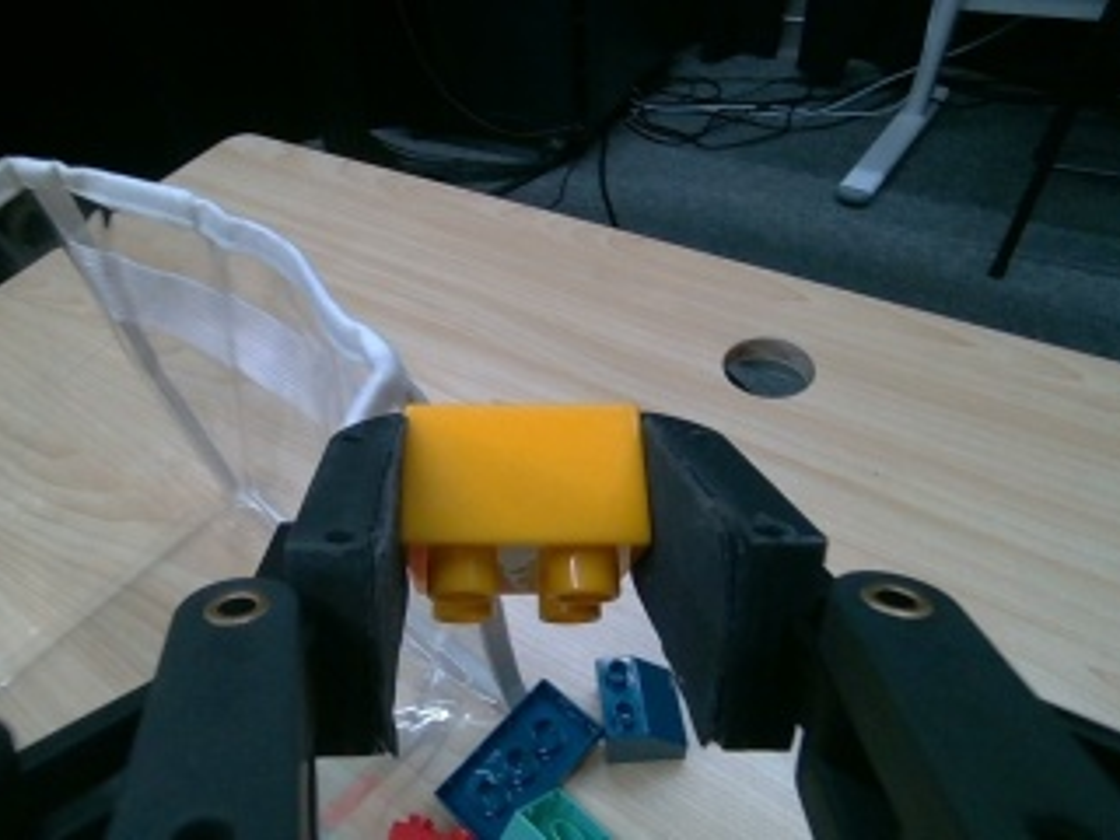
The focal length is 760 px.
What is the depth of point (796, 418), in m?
0.404
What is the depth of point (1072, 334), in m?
1.265
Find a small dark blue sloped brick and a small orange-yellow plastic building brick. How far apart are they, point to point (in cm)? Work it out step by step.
Small dark blue sloped brick: pixel (537, 743), depth ≈ 29.8 cm
Small orange-yellow plastic building brick: pixel (523, 474), depth ≈ 9.7 cm
Offset in the image plane ≈ 12.2 cm
Depth offset = 29.8 − 9.7 = 20.1 cm
Distance = √(offset in the image plane² + depth offset²) = √(12.2² + 20.1²) = 23.5 cm
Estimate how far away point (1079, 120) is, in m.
1.703
